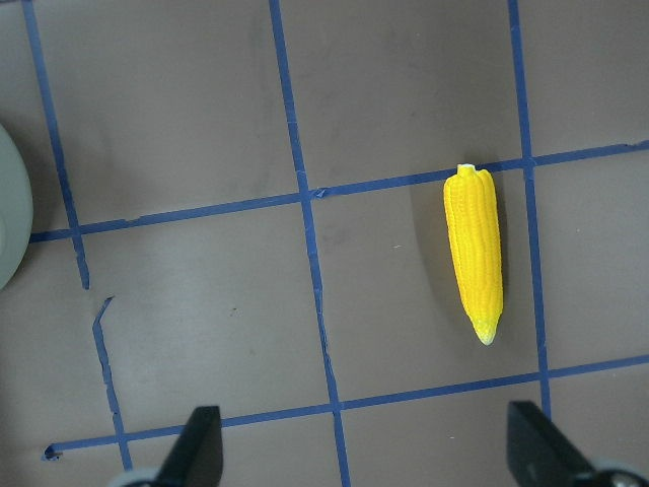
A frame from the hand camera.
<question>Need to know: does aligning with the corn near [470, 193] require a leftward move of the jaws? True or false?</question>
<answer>False</answer>
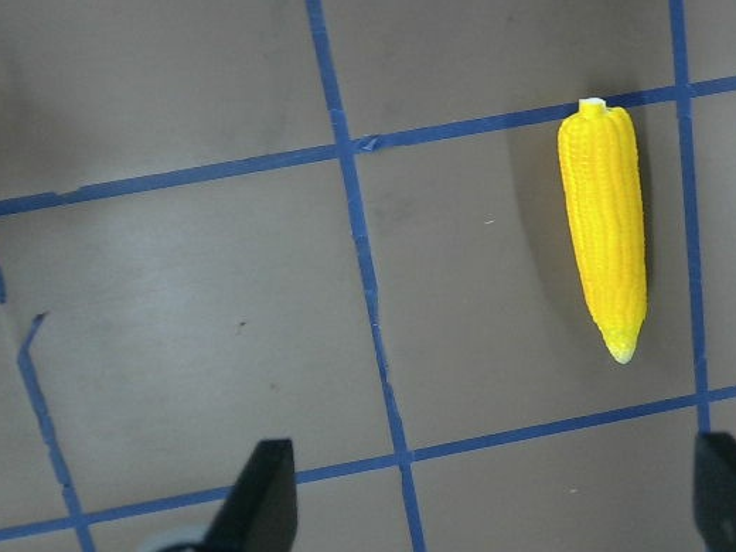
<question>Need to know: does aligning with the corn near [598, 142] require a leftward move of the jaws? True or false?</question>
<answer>False</answer>
